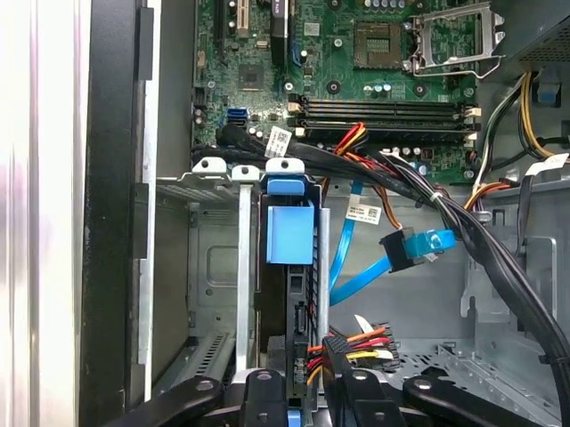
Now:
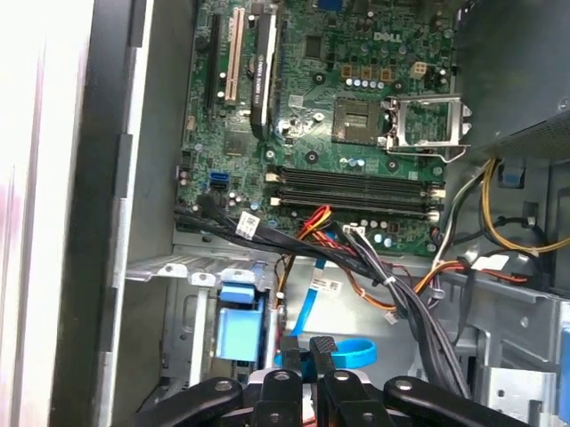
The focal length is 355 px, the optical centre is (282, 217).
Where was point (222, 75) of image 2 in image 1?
[231, 4]
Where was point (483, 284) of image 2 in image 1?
[541, 186]
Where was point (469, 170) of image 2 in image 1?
[501, 92]
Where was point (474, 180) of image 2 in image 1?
[507, 100]
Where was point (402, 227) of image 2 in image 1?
[435, 154]
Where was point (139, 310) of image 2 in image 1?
[164, 250]
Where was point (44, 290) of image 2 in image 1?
[55, 254]
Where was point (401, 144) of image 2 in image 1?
[428, 65]
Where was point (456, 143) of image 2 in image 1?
[489, 55]
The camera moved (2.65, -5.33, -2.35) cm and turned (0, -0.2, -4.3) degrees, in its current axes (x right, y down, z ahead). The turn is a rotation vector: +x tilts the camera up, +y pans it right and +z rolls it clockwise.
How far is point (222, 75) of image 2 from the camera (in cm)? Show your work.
Match in image 1: (231, 4)
Lens distortion: small
Without the rotation = (231, 4) rotated by (0, 0.2, 4.3) degrees = (248, 1)
Disparity in y = 1 − 75 = -74 px
Pixels from centre = 1 − 217 = -216 px
Depth = (focal length × move down − pixels from centre × move ahead) / disparity = (355 × (-5.33) − (-216) × (-2.35)) / (-74) = (-1892.15 − 507.6) / (-74) = -2399.75 / (-74) = 32.4 cm
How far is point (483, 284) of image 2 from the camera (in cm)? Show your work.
Match in image 1: (541, 186)
Lens distortion: small
Without the rotation = (541, 186) rotated by (0, 0.2, 4.3) degrees = (545, 206)
Disparity in y = 206 − 284 = -78 px
Pixels from centre = 206 − 217 = -11 px
Depth = (focal length × move down − pixels from centre × move ahead) / disparity = (355 × (-5.33) − (-11) × (-2.35)) / (-78) = (-1892.15 − 25.85) / (-78) = -1918 / (-78) = 24.6 cm
